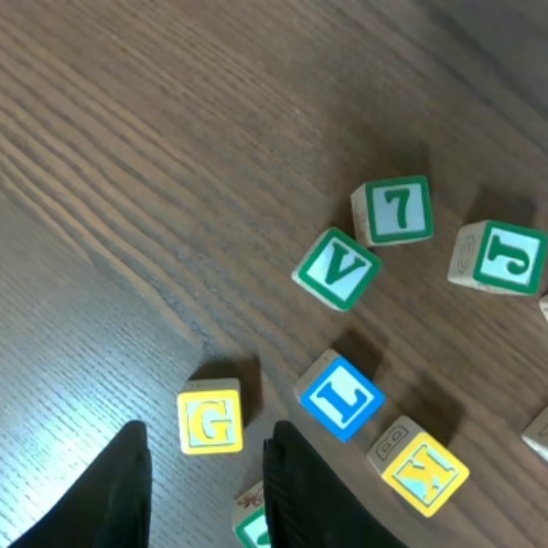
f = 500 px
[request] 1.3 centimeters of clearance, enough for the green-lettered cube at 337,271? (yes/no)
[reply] no
